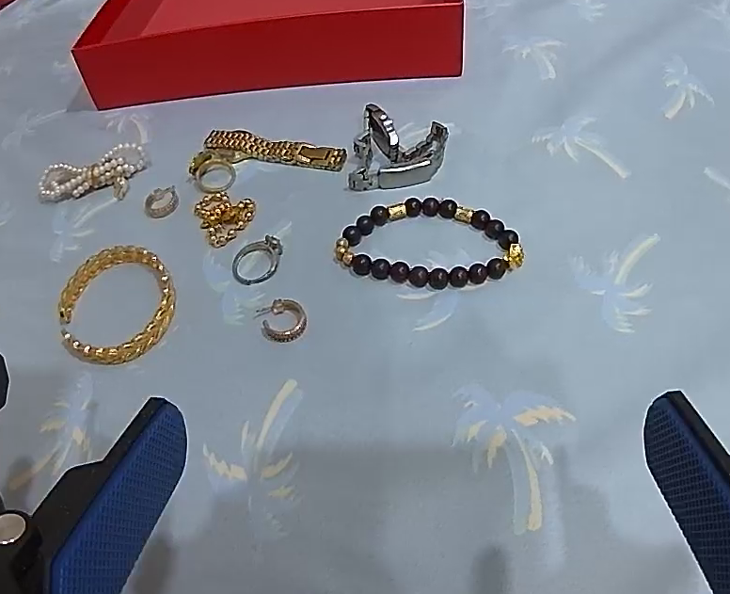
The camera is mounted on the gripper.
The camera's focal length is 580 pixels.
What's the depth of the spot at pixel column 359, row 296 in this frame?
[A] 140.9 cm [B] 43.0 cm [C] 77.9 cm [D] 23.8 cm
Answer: D
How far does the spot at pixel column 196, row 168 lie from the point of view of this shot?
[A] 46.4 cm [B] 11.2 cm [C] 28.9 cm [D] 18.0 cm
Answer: C
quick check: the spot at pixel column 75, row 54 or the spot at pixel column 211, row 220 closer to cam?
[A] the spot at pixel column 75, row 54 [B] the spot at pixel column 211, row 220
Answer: B
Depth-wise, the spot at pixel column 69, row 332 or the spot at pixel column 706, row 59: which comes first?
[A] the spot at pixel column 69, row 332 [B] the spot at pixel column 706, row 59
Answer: A
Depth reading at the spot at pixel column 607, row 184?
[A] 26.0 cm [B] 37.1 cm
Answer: A
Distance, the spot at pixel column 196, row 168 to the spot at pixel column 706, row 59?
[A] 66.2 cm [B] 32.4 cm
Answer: B
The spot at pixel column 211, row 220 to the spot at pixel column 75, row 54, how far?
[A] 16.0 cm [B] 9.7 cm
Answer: A
